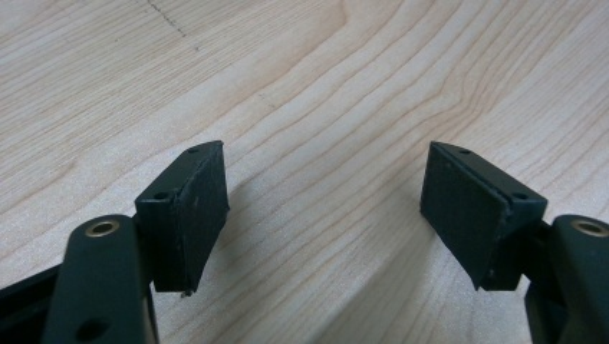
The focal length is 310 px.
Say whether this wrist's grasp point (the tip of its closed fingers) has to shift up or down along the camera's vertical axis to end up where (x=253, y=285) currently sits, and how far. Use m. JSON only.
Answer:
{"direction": "down", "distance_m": 0.028}

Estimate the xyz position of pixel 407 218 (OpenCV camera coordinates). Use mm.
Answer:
(34, 16, 103)

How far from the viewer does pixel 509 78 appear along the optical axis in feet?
0.425

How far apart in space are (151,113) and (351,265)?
0.093 meters

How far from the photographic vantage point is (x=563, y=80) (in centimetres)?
12.9

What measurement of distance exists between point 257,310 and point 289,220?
29 mm

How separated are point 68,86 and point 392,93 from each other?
132 mm

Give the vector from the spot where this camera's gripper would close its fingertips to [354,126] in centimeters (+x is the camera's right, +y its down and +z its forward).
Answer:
(0.9, -2.4, 0.6)

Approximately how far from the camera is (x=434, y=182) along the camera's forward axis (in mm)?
83

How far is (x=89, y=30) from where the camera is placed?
0.139 m

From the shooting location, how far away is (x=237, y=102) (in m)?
0.122

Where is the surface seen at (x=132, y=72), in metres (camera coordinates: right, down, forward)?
(-0.071, -0.041, 0.129)

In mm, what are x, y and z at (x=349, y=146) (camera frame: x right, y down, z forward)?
(17, -9, 114)

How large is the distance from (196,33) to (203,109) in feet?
0.140

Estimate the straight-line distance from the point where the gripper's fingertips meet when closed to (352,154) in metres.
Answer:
0.015

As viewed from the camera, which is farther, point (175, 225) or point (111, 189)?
point (111, 189)

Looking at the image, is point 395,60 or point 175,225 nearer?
point 175,225

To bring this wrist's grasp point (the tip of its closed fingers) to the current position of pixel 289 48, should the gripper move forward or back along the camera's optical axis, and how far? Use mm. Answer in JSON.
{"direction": "forward", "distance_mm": 23}

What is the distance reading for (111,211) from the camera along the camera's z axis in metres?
0.103

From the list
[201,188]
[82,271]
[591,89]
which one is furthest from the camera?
[591,89]

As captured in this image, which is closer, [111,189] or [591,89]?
[111,189]

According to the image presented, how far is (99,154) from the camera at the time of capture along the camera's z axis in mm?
112

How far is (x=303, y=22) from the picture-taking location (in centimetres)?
14.2

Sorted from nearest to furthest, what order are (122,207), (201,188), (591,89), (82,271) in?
1. (82,271)
2. (201,188)
3. (122,207)
4. (591,89)

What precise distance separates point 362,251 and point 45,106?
0.433 ft

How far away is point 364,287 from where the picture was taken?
0.306 feet
